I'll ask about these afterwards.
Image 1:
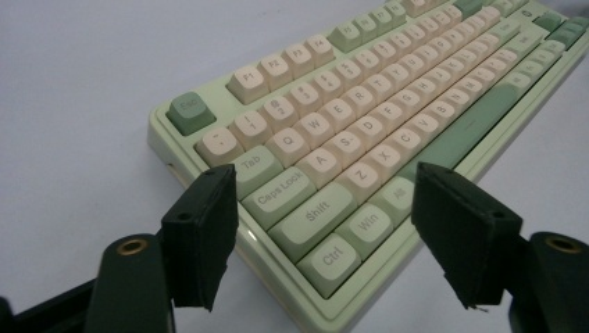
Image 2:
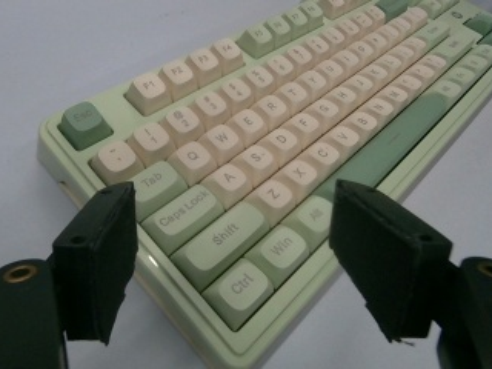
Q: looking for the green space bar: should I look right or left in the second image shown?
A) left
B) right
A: B) right
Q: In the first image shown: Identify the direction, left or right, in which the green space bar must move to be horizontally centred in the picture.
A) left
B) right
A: A) left
